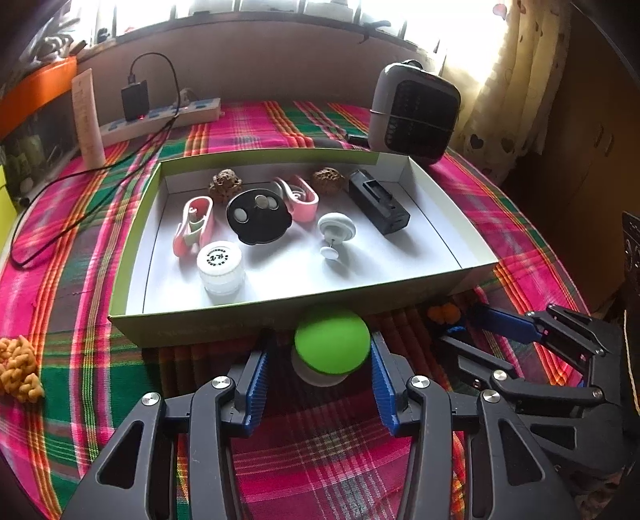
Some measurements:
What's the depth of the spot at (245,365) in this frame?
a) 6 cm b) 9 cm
b)
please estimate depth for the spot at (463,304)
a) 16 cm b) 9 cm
a)
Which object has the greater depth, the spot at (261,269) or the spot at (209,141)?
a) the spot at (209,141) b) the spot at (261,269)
a)
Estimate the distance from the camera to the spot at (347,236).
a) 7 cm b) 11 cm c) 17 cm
c)
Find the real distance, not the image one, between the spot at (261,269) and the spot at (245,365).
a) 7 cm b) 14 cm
a)
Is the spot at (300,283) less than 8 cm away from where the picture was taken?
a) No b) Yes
a)
